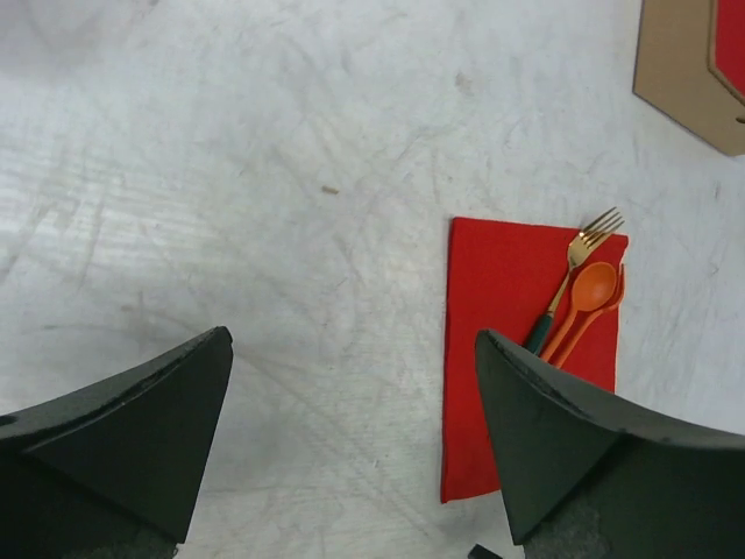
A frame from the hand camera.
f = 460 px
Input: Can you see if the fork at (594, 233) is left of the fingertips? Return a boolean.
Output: false
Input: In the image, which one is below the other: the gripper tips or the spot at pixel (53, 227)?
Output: the gripper tips
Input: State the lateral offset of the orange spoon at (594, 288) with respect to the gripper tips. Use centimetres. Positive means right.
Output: 18.8
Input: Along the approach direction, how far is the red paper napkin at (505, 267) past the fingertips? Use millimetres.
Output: 144
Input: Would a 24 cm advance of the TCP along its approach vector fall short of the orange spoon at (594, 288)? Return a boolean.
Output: false
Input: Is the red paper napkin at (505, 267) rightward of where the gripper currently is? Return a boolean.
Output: true
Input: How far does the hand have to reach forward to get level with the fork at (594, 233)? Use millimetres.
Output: 198
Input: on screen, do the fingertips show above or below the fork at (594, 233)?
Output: below
